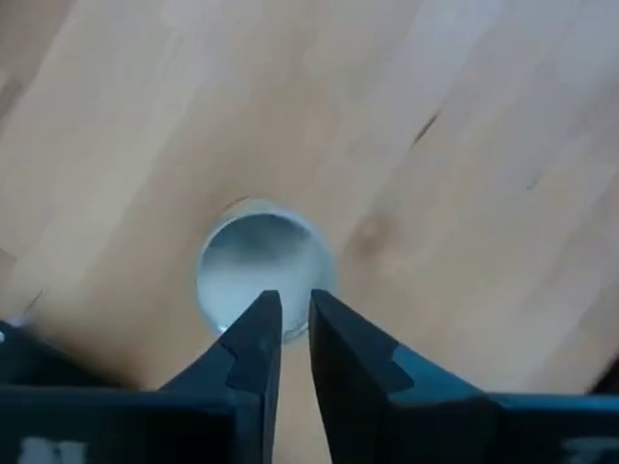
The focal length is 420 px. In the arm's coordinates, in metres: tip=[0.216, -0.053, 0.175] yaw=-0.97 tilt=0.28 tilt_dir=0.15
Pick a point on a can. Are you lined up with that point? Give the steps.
Can: pixel (262, 266)
Spot straight below the gripper: (251, 257)
Error right in the picture ≈ 0.005 m
Error up in the picture ≈ -0.005 m
Picture right, in the arm's axes = (cos(yaw), sin(yaw)) = (cos(-0.97), sin(-0.97)) = (0.565, -0.825)
Picture up, in the arm's axes = (-sin(yaw), cos(yaw)) = (0.825, 0.565)
Move = error right × picture right + error up × picture up = 0.005 × (0.565, -0.825) + (-0.005) × (0.825, 0.565) = (-0.001, -0.007) m
Goal = tip + move = (0.216, -0.053) + (-0.001, -0.007) = (0.215, -0.060) m
Length of the move = √((-0.001)² + (-0.007)²) = 0.007 m
Lined up (within 0.02 m)? 0.007 < 0.02, so yes
